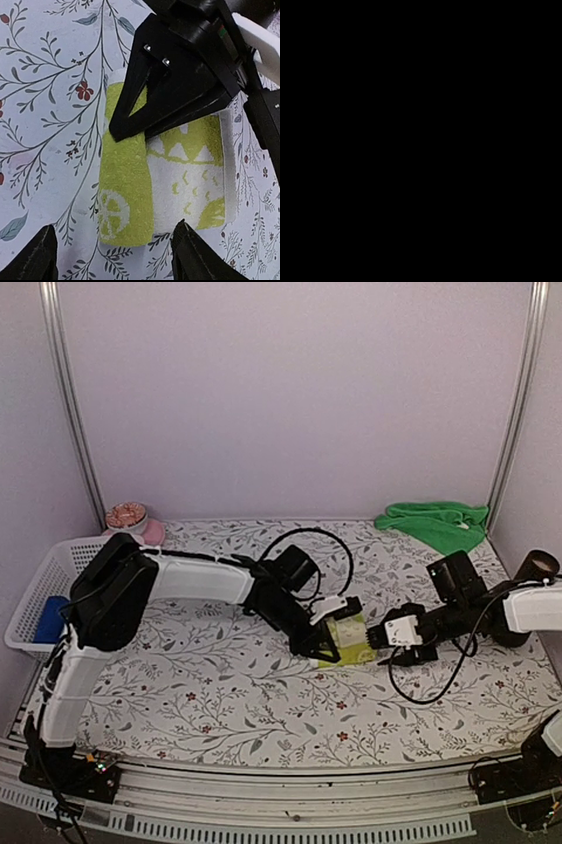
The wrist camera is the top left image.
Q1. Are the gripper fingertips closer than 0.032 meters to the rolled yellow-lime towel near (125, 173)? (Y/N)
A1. N

